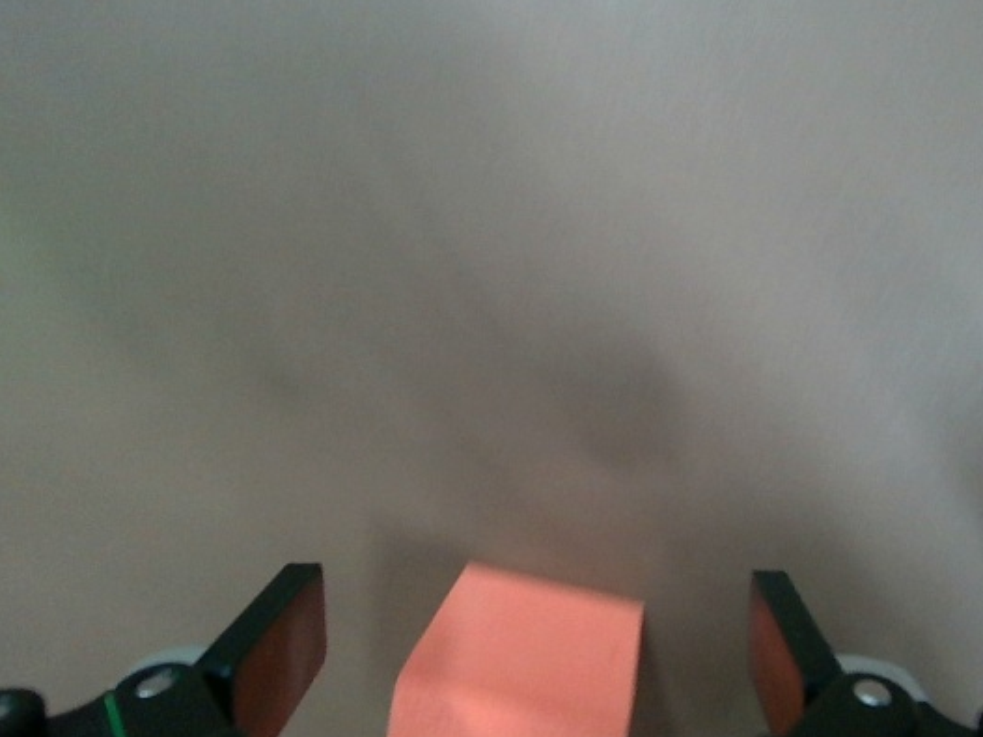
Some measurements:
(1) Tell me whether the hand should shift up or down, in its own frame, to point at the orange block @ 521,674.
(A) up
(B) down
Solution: B
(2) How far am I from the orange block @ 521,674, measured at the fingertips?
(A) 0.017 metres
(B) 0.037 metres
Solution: B
